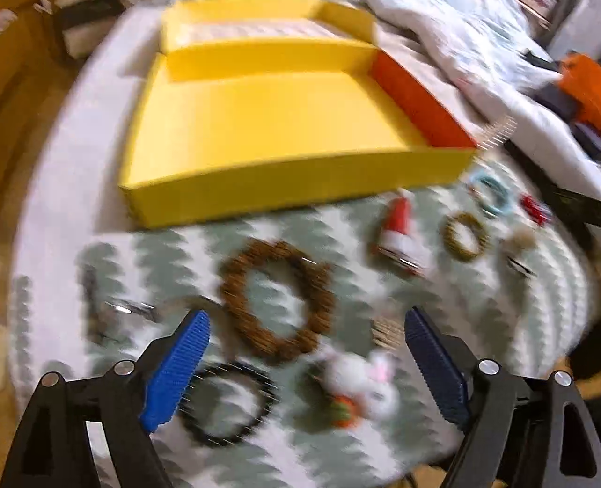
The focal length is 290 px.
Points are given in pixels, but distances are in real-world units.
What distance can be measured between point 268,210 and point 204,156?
0.287 feet

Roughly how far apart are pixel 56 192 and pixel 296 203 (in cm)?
26.6

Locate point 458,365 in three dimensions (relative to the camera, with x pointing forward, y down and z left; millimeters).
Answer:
(72, 37, -48)

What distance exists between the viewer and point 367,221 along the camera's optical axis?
263mm

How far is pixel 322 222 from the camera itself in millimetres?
259

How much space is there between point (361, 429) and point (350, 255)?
0.476 ft

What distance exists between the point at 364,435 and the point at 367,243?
0.164 metres

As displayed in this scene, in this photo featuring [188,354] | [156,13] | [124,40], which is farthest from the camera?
[156,13]

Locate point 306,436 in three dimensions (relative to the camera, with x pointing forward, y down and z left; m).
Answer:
(0.171, 0.136, -0.004)

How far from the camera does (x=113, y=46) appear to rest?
0.393 m

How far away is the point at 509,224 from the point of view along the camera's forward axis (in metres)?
0.289

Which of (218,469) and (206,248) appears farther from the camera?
(206,248)

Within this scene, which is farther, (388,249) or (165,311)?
(388,249)

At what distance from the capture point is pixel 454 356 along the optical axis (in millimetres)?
76

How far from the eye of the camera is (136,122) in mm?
215

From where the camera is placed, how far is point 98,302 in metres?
0.190

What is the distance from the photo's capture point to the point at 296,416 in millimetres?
178

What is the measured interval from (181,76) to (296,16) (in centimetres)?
33.7

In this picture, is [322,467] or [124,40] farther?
[124,40]

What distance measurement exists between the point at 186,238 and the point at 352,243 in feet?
0.473

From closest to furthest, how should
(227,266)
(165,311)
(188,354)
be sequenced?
(188,354)
(165,311)
(227,266)

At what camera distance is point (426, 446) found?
177mm

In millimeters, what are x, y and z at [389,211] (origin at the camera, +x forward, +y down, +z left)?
(269, -31, -85)
